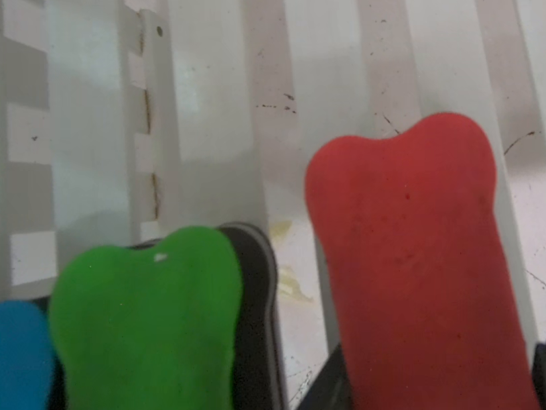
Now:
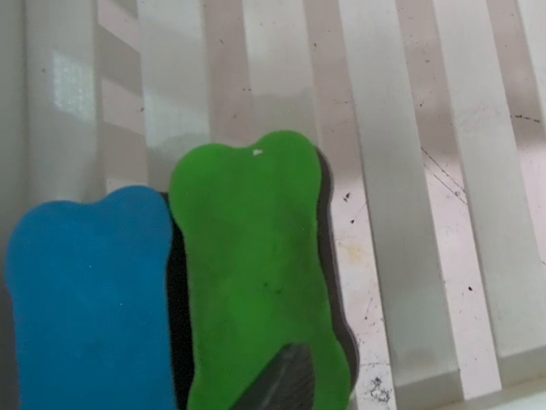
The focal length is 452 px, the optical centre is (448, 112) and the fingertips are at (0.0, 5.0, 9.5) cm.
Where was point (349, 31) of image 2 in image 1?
[300, 74]
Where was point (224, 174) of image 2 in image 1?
[116, 289]
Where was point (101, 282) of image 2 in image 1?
out of view
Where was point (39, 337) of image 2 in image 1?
out of view
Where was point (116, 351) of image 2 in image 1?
out of view
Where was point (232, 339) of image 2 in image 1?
out of view
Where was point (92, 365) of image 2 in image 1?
out of view
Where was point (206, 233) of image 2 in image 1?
[92, 369]
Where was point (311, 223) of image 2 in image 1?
[226, 354]
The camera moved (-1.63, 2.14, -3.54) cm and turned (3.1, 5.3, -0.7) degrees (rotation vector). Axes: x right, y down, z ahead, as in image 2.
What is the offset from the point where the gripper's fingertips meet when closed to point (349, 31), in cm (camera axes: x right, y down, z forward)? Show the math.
In image 1: (300, 74)
Lens distortion: small
Corrected for the turn = (300, 74) rotated by (-3.1, -5.3, 0.7) degrees = (253, 96)
Shift in x = 253 - 349 = -96 px
Pixels from centre = 253 - 448 = -195 px
Depth = (focal length * move right - pixels from centre * move ahead) / shift = (452 * (-1.63) - (-195) * (-3.54)) / (-96) = (-736.76 - 690.3) / (-96) = -1427.06 / (-96) = 14.9 cm
Right of the camera: about -3.3 cm
Down from the camera: about -2.5 cm
From the fingertips = (right, down, depth) - fingertips = (-3.3, -2.5, 14.9) - (0.0, 5.0, 9.5) = (-3.3, -7.5, 5.4) cm
Would the fingertips close on that exact spot? no
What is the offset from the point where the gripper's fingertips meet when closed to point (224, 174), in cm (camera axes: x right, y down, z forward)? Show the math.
In image 1: (116, 289)
Lens distortion: small
Corrected for the turn = (116, 289) rotated by (-3.1, -5.3, 0.7) degrees = (35, 328)
Shift in x = 35 - 224 = -189 px
Pixels from centre = 35 - 448 = -413 px
Depth = (focal length * move right - pixels from centre * move ahead) / shift = (452 * (-1.63) - (-413) * (-3.54)) / (-189) = (-736.76 - 1462.02) / (-189) = -2198.78 / (-189) = 11.6 cm
Right of the camera = (x - centre x) * depth / focal length = (224 - 448) * 11.6 / 452 = -5.7 cm
Down from the camera = (y - centre y) * depth / focal length = (174 - 112) * 11.6 / 452 = 1.6 cm
From the fingertips = (right, down, depth) - fingertips = (-5.7, 1.6, 11.6) - (0.0, 5.0, 9.5) = (-5.7, -3.4, 2.1) cm
Would the fingertips close on that exact spot? no
